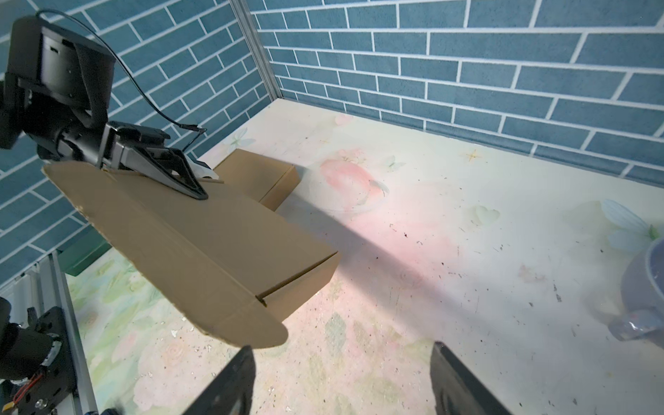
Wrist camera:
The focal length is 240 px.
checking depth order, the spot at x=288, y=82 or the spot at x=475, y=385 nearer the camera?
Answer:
The spot at x=475, y=385
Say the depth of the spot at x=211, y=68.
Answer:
72.9 cm
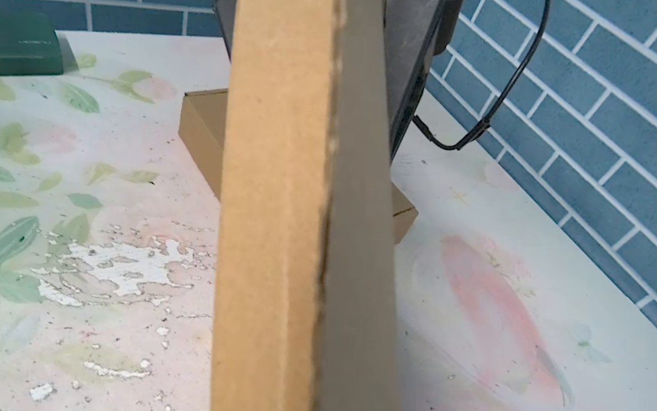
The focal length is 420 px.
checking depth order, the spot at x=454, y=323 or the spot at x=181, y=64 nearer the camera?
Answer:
The spot at x=454, y=323
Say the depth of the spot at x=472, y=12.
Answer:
67.0 cm
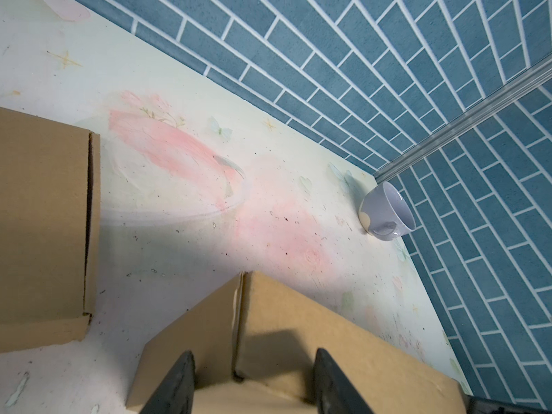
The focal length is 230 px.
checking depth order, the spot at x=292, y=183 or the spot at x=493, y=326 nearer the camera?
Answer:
The spot at x=292, y=183
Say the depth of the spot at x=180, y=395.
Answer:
6.8 cm
